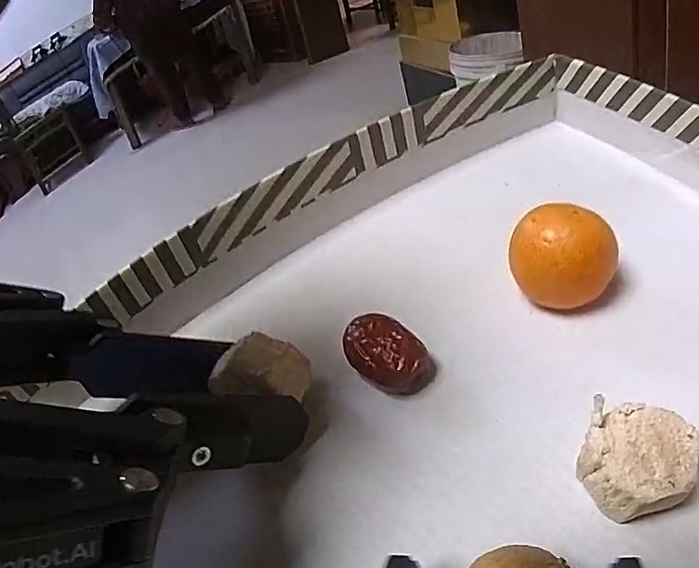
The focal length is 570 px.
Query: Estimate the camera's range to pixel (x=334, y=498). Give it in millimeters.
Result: 148 millimetres.
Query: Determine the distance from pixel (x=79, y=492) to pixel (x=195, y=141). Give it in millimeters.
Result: 3159 millimetres.
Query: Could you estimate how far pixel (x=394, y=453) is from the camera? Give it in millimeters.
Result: 153 millimetres.
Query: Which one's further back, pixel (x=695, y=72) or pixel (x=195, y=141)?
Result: Pixel (x=195, y=141).
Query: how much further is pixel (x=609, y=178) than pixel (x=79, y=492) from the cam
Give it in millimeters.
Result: 139 millimetres.
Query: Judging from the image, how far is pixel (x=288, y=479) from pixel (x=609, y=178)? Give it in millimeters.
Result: 174 millimetres.
